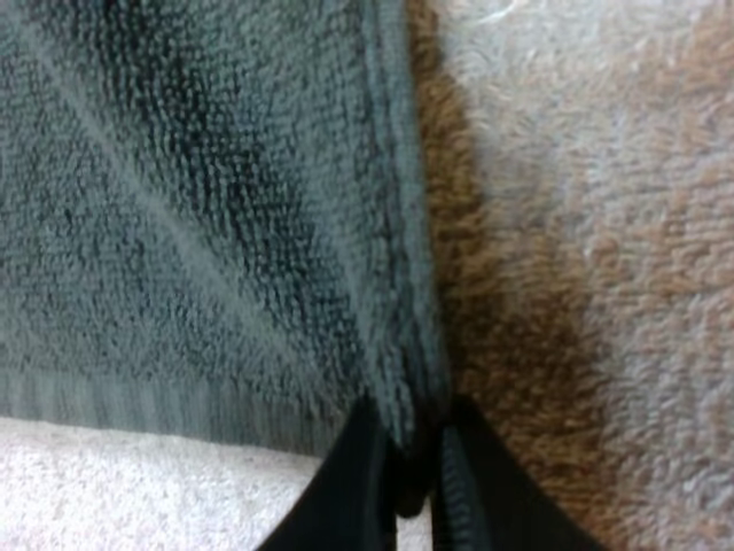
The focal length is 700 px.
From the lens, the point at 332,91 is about 11.1 centimetres away.
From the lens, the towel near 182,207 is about 13.1 centimetres away.
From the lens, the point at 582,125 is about 9.9 centimetres away.
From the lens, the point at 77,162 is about 14.7 centimetres away.
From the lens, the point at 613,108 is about 9.6 centimetres away.
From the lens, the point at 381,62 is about 10.7 centimetres away.
